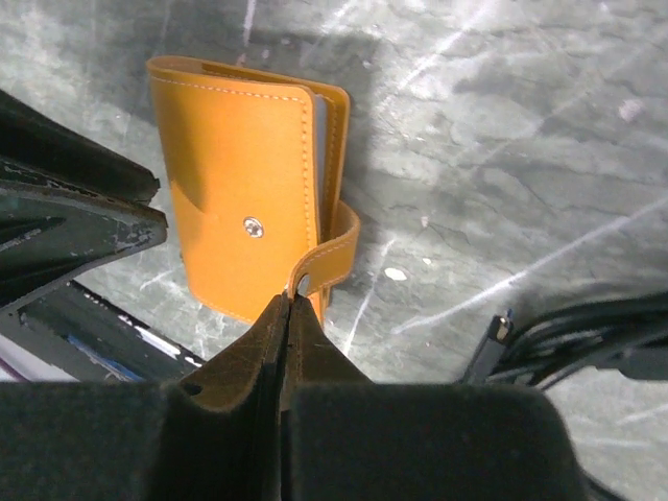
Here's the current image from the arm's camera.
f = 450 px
Is point (348, 268) less than 10 cm away from where the picture was taken?
no

Give me the depth of point (27, 323). Report lengths in cm.
That's 34.2 cm.

Give the depth of point (484, 124) relative to the camera. Report lengths in cm.
14.2 cm from the camera.

Report the depth value at point (623, 335). Report lengths in cm.
Around 14.5 cm.

Can you tell how far point (564, 296) is from the camera? Report lengths in cm.
Approximately 16.5 cm.

Given point (259, 265) and point (78, 448), return the one closer to the camera.
Closer: point (78, 448)

